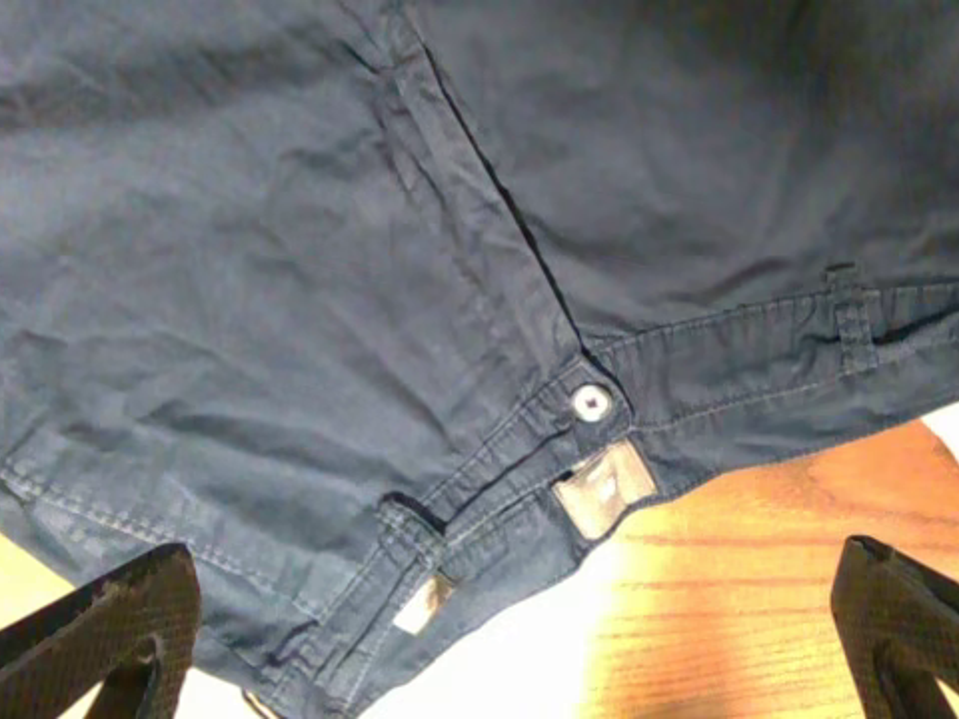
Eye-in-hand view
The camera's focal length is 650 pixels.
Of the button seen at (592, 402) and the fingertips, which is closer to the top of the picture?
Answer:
the button seen at (592, 402)
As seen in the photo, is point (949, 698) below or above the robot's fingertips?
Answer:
below
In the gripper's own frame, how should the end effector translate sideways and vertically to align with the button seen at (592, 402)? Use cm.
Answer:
3.5 centimeters right, 6.6 centimeters down
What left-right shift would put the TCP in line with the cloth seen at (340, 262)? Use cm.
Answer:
7.2 centimeters left
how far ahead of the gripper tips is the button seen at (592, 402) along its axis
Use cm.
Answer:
18.1 centimeters
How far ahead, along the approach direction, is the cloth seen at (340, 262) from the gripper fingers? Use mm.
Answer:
191 millimeters
